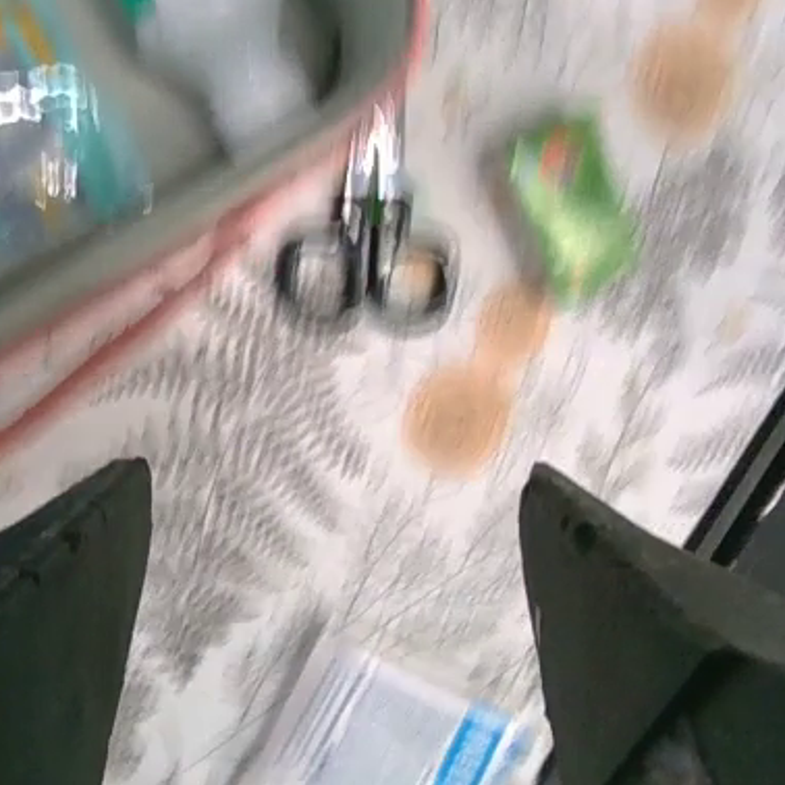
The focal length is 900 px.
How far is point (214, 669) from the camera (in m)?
0.324
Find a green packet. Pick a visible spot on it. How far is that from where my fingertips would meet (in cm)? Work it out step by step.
Where the fingertips would meet: at (329, 479), depth: about 14.9 cm
Green packet: at (580, 223), depth: about 30.6 cm
Ahead = object depth - fingertip depth = 30.6 - 14.9 = 15.7 cm
Right of the fingertips: about 8.4 cm
Down from the fingertips: about -6.8 cm
Distance = sqrt(ahead^2 + right^2 + down^2) = sqrt(15.7^2 + 8.4^2 + (-6.8)^2) = 19.1 cm
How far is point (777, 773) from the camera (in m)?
0.060
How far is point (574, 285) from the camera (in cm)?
31.0
